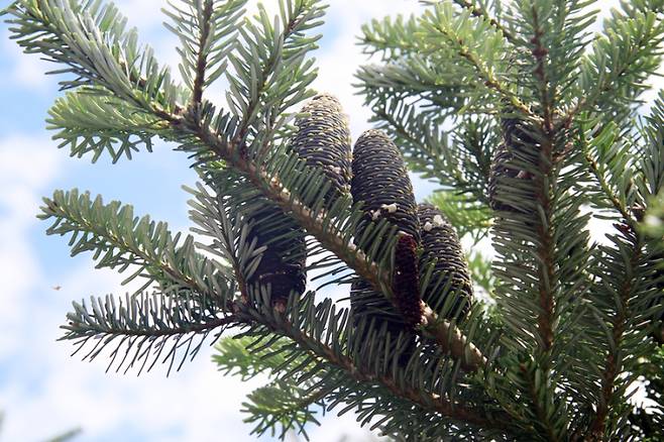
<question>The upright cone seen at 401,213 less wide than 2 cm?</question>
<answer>no</answer>
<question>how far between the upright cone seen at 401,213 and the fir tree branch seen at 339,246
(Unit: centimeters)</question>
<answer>about 4.8 cm</answer>
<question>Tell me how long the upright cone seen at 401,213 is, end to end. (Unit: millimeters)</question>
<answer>about 146 mm</answer>
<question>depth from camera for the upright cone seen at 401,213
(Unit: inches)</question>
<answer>about 27.1 in</answer>
